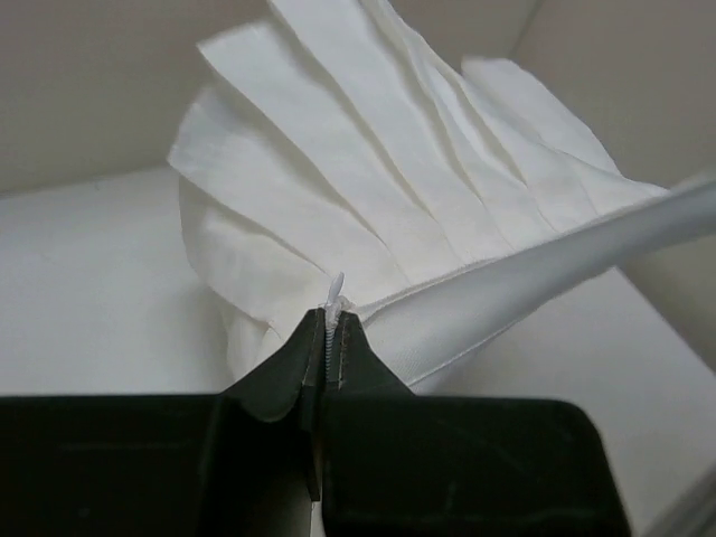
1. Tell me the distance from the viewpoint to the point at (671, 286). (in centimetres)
68.6 cm
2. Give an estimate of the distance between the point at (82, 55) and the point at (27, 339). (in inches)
11.9 in
